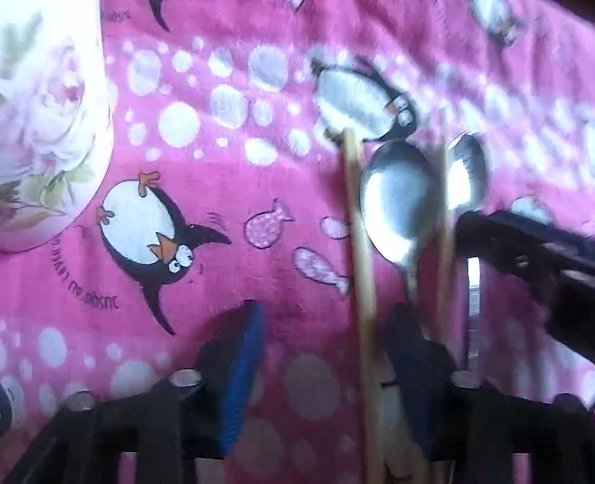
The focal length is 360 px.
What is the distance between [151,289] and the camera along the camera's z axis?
0.12m

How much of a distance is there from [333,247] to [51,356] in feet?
0.39

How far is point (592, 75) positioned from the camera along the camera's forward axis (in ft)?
0.59

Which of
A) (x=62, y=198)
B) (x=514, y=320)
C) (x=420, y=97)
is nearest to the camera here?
(x=62, y=198)

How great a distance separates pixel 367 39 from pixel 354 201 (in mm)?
88

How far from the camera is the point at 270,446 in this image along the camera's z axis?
0.356 ft

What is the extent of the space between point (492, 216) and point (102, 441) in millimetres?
149

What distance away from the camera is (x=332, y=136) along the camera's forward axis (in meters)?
0.16

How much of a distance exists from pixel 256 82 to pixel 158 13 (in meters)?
0.06

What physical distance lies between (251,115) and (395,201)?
73mm

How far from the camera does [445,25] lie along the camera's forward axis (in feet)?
0.52

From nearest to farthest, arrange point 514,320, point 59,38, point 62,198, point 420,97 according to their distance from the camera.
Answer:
point 59,38 < point 62,198 < point 514,320 < point 420,97

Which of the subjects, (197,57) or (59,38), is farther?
(197,57)

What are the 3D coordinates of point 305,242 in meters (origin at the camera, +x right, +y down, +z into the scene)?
(0.003, 0.000, 0.136)

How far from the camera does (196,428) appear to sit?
0.07 metres

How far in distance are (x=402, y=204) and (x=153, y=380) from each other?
11.9cm

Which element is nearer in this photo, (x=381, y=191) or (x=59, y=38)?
(x=59, y=38)

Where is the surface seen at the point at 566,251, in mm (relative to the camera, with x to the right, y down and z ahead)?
(89, 4, 95)

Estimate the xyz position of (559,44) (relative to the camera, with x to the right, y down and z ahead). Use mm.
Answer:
(179, -136, 171)

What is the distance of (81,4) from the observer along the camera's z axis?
6.9 cm

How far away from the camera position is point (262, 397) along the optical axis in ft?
0.38

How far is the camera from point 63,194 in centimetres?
11.0

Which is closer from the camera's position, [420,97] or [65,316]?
[65,316]
